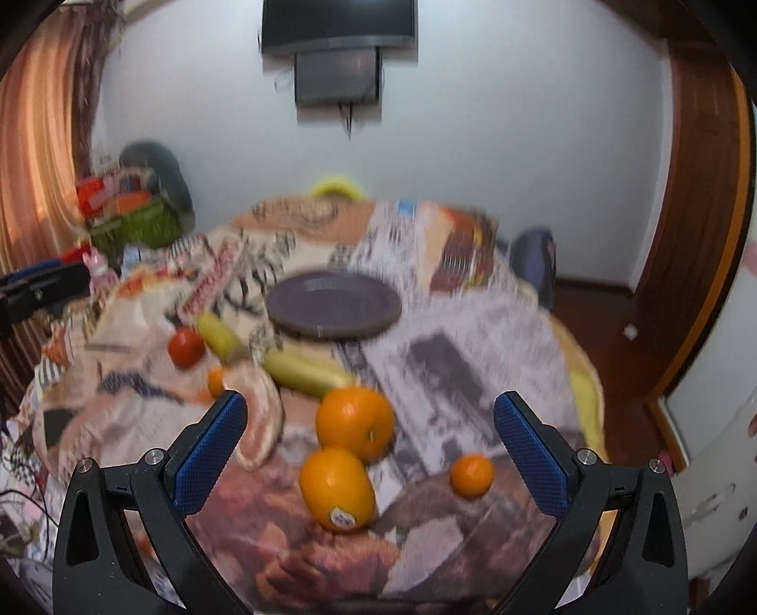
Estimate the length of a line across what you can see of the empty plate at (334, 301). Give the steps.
True size ≈ 18.6 cm
Edge pixels: (266, 305), (401, 305)
Size in pixels = 401 - 266 = 135 px
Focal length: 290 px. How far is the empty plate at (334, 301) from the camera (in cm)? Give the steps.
Distance = focal length · true size / size in pixels = 290 · 18.6 / 135 = 40.0 cm
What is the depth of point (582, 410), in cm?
28.4
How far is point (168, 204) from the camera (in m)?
1.296
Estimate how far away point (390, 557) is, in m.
0.150
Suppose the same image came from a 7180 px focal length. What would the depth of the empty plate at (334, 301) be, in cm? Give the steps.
Distance = focal length · true size / size in pixels = 7180 · 18.6 / 135 = 989.2 cm
